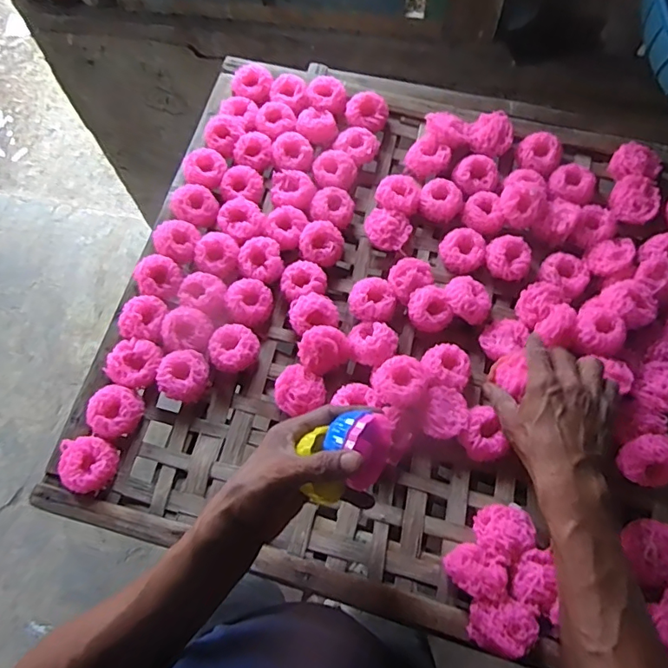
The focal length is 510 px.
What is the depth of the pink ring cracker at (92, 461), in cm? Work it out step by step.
Edge pixels: (57, 464), (118, 464)
True span ≈ 6.1 cm
Span in pixels = 118 − 57 = 61 px
Distance from the camera = focal length × true span ÷ span in pixels = 510 × 6.1 ÷ 61 = 51.0 cm
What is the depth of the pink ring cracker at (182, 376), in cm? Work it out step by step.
Edge pixels: (155, 376), (209, 376)
True span ≈ 5.8 cm
Span in pixels = 209 − 155 = 54 px
Distance from the camera = focal length × true span ÷ span in pixels = 510 × 5.8 ÷ 54 = 54.8 cm
